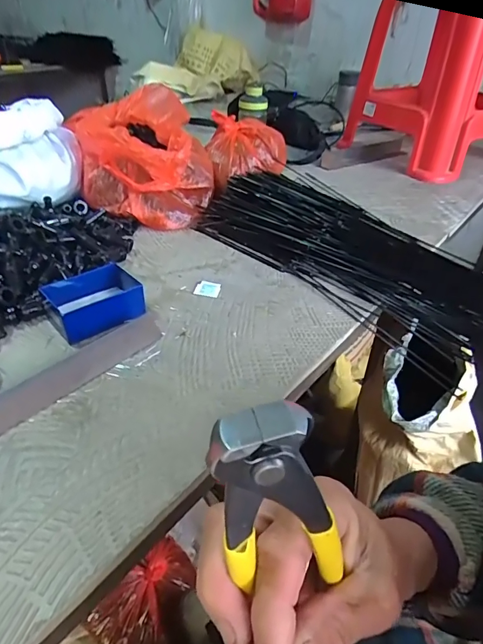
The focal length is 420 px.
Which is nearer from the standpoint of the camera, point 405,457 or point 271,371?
point 271,371

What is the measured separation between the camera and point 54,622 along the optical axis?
0.283 meters

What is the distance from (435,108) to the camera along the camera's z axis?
0.862m

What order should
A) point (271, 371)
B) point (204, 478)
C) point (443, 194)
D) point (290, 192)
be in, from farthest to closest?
point (443, 194), point (290, 192), point (271, 371), point (204, 478)

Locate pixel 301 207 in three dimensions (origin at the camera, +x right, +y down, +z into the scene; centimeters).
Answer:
(10.8, -20.6, 74.8)

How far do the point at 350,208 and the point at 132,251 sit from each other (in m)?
0.396

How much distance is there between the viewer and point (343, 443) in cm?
129.4

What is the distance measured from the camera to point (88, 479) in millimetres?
367

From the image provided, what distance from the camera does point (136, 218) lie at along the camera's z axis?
804 millimetres

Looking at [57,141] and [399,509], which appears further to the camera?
[57,141]

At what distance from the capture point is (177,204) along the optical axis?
82.6cm

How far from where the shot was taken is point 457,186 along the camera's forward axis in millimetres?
989

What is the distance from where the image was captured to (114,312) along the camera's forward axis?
535 mm

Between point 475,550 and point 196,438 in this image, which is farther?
point 196,438

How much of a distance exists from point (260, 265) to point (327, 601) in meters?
0.570

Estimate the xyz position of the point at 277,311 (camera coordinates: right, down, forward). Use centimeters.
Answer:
(5.0, -1.5, 58.7)

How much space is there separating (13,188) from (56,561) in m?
0.647

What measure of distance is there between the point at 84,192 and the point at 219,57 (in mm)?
1984

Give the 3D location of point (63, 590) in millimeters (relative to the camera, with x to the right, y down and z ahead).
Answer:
(-126, 190, 297)

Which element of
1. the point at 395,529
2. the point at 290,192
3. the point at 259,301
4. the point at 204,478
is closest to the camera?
the point at 395,529

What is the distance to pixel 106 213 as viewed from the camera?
2.630ft

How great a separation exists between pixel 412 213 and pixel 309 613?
87.1 cm

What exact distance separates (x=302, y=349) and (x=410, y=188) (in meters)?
0.676
